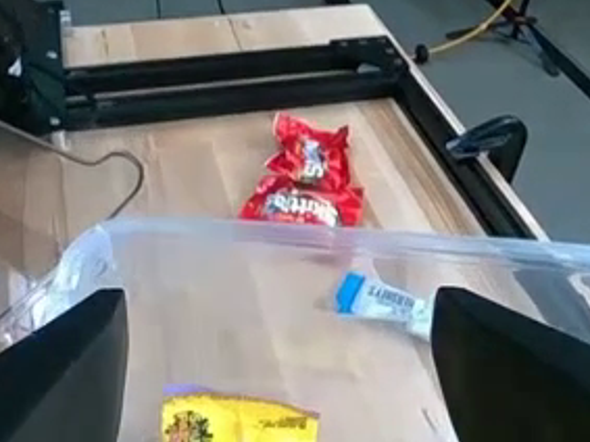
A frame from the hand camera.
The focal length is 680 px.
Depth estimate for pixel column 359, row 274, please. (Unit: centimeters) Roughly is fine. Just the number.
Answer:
48
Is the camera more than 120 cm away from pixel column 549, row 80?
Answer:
Yes.
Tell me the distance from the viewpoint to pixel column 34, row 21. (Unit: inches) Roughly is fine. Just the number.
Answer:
21
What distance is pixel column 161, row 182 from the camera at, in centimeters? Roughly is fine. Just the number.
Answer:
54
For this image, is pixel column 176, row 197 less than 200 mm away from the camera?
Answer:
No.
